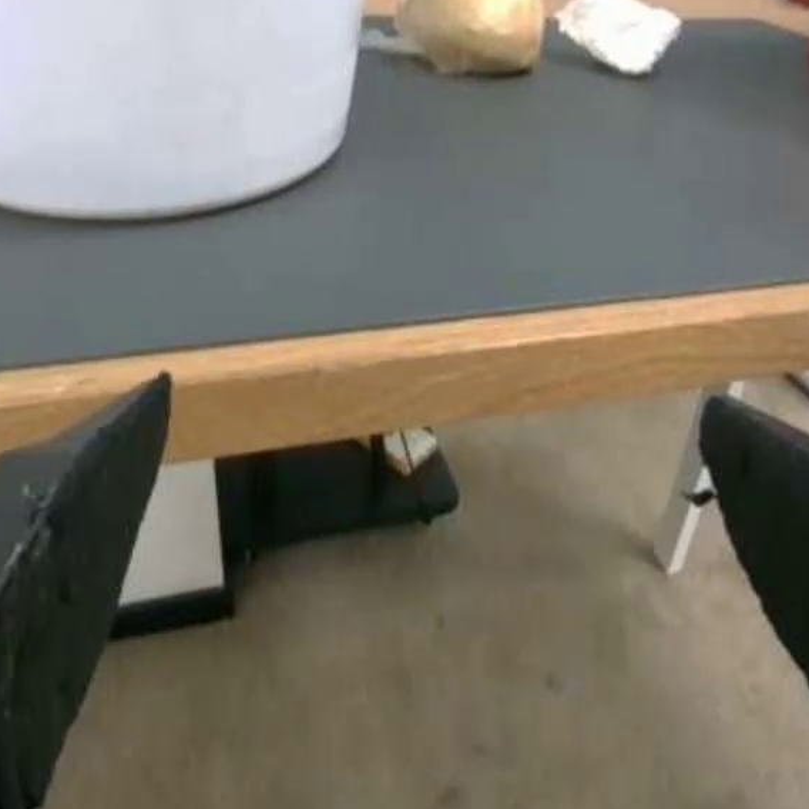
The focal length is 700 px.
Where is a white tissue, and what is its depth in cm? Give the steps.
Location: (624, 33)
Opposite edges: (569, 4), (665, 51)
Size in pixels = sqrt((665 - 569)^2 + (51 - 4)^2) = 107 px
Physical size: about 7.0 cm
Depth = focal length * physical size / size in pixels = 700 * 7.0 / 107 = 45.8 cm
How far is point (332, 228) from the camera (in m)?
0.268
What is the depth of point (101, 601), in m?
0.104
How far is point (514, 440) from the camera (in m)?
1.506
